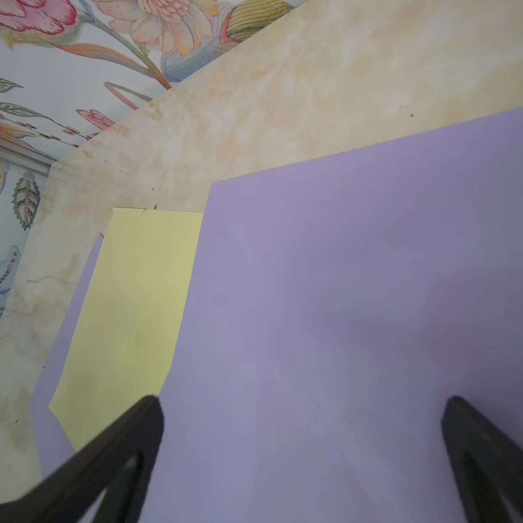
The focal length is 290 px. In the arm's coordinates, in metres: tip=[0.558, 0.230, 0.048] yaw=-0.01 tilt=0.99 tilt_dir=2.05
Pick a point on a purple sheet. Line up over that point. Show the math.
Purple sheet: pixel (55, 449)
Going straight down, the gripper lands at: (345, 411)
Error right in the picture ≈ -0.297 m
Error up in the picture ≈ -0.050 m
Picture right, in the arm's axes = (cos(yaw), sin(yaw)) = (cos(-0.01), sin(-0.01)) = (1.000, -0.010)
Picture up, in the arm's axes = (-sin(yaw), cos(yaw)) = (0.010, 1.000)
Move = error right × picture right + error up × picture up = -0.297 × (1.000, -0.010) + (-0.050) × (0.010, 1.000) = (-0.297, -0.047) m
Target = tip + move = (0.558, 0.230) + (-0.297, -0.047) = (0.261, 0.183) m
Distance to move = √((-0.297)² + (-0.047)²) = 0.301 m
Lined up before the move (within 0.02 m)? 0.301 ≥ 0.02, so no
